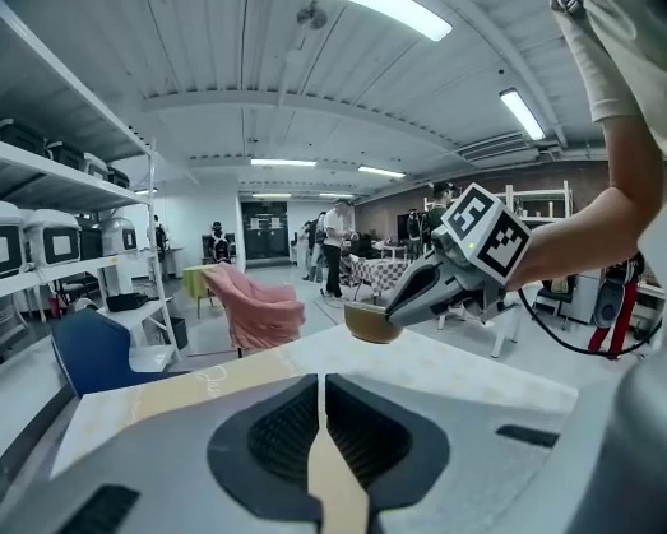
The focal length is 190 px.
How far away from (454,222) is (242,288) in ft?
5.581

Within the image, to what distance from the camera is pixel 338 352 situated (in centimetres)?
42.9

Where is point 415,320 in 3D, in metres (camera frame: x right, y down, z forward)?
(0.105, 0.068, 0.234)

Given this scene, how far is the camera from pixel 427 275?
0.833ft

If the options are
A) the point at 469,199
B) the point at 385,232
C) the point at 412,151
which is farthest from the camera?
the point at 385,232

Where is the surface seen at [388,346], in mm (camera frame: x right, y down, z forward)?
(140, 197, 454)

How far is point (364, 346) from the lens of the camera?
45.6 centimetres

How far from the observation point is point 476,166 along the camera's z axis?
353.0 cm

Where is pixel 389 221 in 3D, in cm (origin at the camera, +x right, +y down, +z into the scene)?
(166.3, -136.8, 560.1)

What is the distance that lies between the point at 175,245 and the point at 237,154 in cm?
274.2

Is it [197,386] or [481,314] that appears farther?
[197,386]

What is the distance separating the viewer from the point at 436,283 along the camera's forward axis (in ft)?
0.728

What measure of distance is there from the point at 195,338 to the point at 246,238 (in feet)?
12.091

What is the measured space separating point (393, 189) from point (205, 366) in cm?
582.6

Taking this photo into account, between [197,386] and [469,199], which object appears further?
[197,386]

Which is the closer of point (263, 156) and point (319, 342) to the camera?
point (319, 342)

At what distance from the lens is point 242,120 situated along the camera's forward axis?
2407 mm

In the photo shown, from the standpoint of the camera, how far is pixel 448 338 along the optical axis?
6.252 feet

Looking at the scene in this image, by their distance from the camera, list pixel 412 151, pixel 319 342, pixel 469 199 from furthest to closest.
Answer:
1. pixel 412 151
2. pixel 319 342
3. pixel 469 199

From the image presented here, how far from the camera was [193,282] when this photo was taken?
2276mm

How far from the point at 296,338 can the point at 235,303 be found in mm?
552

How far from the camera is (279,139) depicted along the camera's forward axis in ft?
10.445

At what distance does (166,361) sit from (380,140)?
452.9 centimetres
